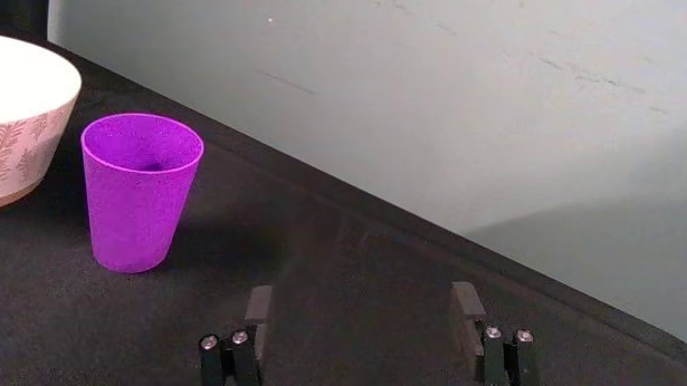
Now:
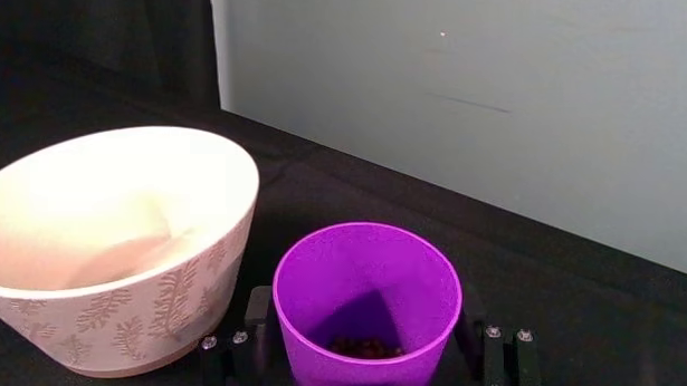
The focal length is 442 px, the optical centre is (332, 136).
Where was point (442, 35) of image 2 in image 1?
[270, 20]
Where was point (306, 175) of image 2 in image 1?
[124, 105]
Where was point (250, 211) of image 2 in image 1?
[71, 104]
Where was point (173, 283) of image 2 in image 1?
[2, 135]
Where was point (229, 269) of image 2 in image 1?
[47, 142]
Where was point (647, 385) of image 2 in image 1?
[326, 247]
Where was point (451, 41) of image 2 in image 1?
[276, 27]
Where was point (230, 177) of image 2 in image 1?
[56, 84]
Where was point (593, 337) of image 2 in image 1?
[306, 223]
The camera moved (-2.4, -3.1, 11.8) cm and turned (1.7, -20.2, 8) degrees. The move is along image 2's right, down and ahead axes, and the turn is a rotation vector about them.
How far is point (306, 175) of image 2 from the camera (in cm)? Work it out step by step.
In image 1: (124, 105)
Lens distortion: small
Corrected for the turn = (124, 105) rotated by (-1.7, 20.2, -8) degrees = (292, 137)
Shift in y = 137 - 175 = -38 px
Pixels from centre = 137 - 136 = 1 px
Depth = (focal length × move down - pixels from centre × move ahead) / shift = (442 × (-3.1) - 1 × 11.8) / (-38) = (-1370.2 - 11.8) / (-38) = -1382 / (-38) = 36.4 cm
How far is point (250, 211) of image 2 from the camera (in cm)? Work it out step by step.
In image 1: (71, 104)
Lens distortion: small
Corrected for the turn = (71, 104) rotated by (-1.7, 20.2, -8) degrees = (250, 142)
Shift in y = 142 - 211 = -69 px
Pixels from centre = 142 - 136 = 6 px
Depth = (focal length × move down - pixels from centre × move ahead) / shift = (442 × (-3.1) - 6 × 11.8) / (-69) = (-1370.2 - 70.8) / (-69) = -1441 / (-69) = 20.9 cm
